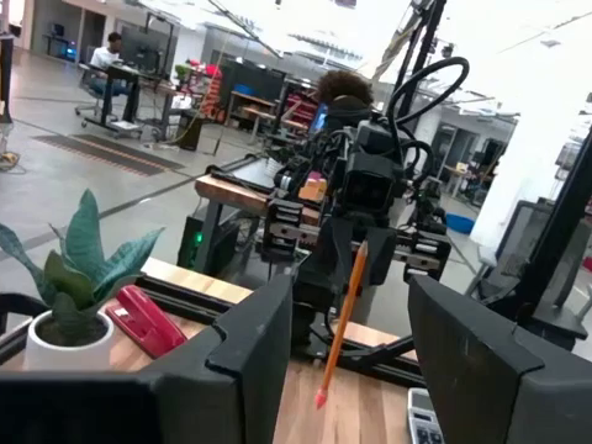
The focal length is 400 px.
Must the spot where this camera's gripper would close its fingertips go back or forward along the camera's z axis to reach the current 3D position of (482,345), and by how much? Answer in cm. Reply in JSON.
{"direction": "back", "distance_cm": 4.3}

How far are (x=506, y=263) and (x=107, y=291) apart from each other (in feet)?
7.745

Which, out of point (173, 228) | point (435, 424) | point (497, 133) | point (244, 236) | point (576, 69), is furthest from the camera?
point (497, 133)

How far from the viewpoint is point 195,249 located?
88.07 inches

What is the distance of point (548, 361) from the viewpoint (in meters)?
0.059

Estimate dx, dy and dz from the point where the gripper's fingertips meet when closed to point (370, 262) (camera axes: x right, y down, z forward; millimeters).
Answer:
(54, 18, 269)

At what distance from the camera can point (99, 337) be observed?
55.3 centimetres

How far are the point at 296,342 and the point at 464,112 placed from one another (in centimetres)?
511.7

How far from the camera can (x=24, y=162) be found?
152.08 inches

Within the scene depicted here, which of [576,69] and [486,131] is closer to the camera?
[576,69]

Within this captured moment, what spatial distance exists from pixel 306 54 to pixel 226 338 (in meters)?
5.481

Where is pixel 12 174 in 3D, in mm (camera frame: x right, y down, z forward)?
(-2399, -402, 3512)

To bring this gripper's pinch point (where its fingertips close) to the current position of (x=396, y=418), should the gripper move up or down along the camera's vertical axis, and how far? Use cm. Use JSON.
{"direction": "down", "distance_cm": 30.7}

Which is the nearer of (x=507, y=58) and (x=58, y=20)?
(x=507, y=58)

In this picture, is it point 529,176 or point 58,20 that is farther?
point 58,20

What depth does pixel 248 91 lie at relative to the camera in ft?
17.544

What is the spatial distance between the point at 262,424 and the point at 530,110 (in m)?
5.379

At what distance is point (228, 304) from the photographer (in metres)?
0.812

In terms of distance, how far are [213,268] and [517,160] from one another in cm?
396.8

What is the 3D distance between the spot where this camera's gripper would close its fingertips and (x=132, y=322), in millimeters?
655

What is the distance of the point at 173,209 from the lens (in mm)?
3796

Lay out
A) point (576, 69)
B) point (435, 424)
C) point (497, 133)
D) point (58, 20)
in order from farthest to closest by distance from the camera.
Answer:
point (58, 20) → point (497, 133) → point (576, 69) → point (435, 424)

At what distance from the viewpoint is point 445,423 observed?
0.262ft

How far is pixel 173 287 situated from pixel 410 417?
1.652 feet

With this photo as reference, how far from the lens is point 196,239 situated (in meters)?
2.228

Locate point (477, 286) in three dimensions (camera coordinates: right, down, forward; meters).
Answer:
(1.130, 0.403, 2.408)

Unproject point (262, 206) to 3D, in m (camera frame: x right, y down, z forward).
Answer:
(-0.149, -0.068, 1.798)
